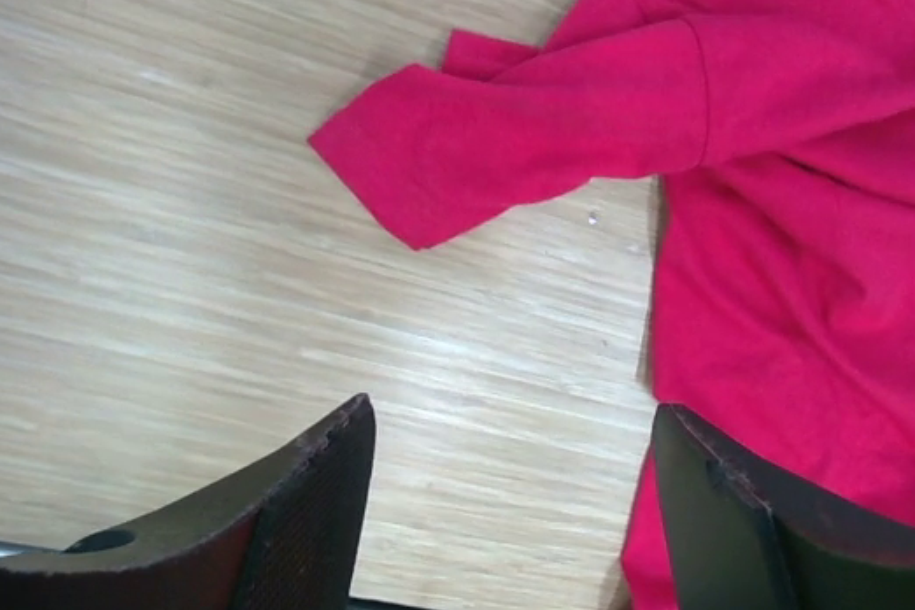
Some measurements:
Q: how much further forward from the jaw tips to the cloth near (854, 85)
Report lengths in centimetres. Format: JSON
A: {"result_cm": 19.4}
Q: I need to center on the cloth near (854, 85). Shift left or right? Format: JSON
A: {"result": "right"}
